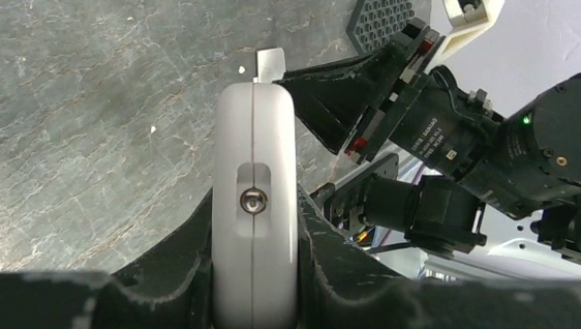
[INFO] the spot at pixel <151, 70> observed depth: 11.2 inches
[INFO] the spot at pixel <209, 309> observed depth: 3.1 inches
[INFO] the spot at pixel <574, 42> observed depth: 26.4 inches
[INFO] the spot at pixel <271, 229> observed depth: 3.5 inches
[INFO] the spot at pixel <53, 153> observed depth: 9.5 inches
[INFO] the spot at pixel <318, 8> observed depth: 17.2 inches
